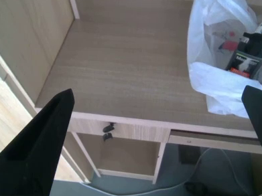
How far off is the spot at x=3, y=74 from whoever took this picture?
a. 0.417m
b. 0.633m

a

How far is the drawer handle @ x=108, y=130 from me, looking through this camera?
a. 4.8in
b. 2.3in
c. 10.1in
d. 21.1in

d

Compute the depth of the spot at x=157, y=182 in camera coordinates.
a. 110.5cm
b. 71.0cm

a

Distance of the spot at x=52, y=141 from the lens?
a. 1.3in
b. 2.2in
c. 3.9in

c

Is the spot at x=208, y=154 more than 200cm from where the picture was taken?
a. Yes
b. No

b

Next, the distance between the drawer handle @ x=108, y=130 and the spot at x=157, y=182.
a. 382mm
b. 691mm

b

